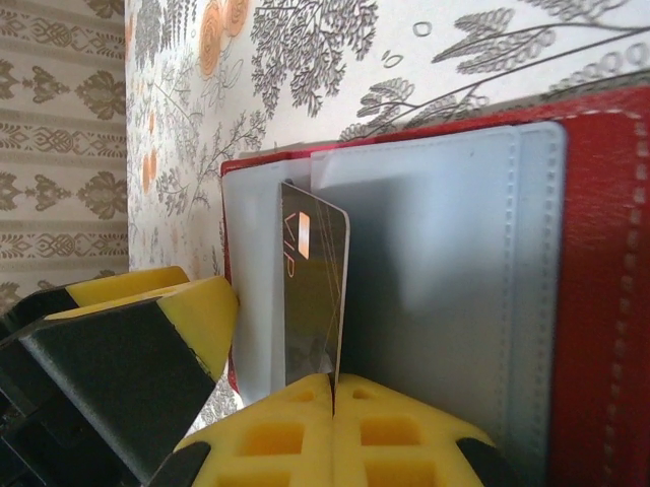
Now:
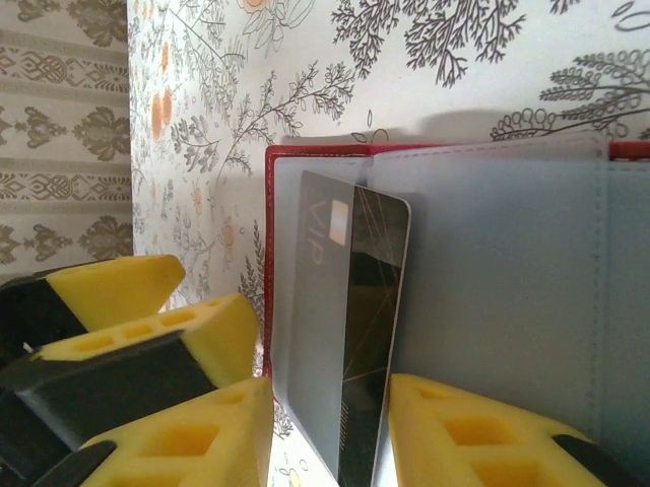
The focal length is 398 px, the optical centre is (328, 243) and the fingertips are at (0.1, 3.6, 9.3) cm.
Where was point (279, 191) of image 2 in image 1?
[229, 202]
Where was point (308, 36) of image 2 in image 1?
[239, 92]
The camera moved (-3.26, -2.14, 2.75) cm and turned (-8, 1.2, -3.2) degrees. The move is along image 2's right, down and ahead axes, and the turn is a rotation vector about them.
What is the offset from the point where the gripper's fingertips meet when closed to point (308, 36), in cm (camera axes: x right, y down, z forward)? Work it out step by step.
In image 1: (239, 92)
Lens distortion: small
Without the rotation = (239, 92) rotated by (8, -1.2, 3.2) degrees = (235, 18)
Disparity in x = 235 - 308 = -73 px
Pixels from centre = 235 - 328 = -93 px
Depth = (focal length × move right - pixels from centre × move ahead) / disparity = (398 × (-3.26) - (-93) × 2.75) / (-73) = (-1297.48 - (-255.75)) / (-73) = -1041.73 / (-73) = 14.3 cm
Right of the camera = (x - centre x) × depth / focal length = (308 - 328) × 14.3 / 398 = -0.7 cm
Down from the camera = (y - centre y) × depth / focal length = (36 - 243) × 14.3 / 398 = -7.4 cm
Offset = (right, down, depth) - fingertips = (-0.7, -7.4, 14.3) - (0.1, 3.6, 9.3) = (-0.8, -11.0, 5.0) cm
Is that point where the fingertips would close? no
